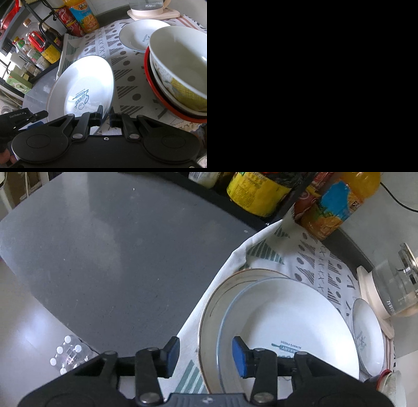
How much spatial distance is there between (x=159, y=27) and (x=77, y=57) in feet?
0.985

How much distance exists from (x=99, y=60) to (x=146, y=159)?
173 millimetres

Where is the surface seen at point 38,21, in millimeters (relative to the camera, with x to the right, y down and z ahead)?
(-261, -244, 239)

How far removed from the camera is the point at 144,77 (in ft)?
0.641

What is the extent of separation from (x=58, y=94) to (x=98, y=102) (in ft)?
0.373

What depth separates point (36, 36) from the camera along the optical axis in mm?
251

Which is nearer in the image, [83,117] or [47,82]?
[83,117]

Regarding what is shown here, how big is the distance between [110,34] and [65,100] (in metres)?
0.273

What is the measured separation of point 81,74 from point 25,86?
0.408 meters

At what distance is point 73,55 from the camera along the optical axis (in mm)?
346

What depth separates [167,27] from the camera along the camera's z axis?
0.111 metres

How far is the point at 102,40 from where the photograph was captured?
0.319 meters

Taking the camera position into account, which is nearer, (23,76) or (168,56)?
(168,56)

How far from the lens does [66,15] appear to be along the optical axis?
314mm

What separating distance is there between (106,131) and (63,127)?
132 mm

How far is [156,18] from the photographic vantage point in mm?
251

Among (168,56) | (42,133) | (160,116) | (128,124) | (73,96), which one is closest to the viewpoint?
(42,133)

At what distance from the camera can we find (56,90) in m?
0.215

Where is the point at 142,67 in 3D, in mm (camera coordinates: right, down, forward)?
(84, -40, 207)

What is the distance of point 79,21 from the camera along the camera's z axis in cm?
33.3

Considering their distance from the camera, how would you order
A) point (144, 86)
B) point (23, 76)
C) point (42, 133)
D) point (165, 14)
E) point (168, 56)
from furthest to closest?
point (23, 76)
point (165, 14)
point (144, 86)
point (168, 56)
point (42, 133)

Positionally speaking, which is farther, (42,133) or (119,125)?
(119,125)

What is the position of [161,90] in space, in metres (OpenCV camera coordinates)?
(0.063, 0.006, 0.096)
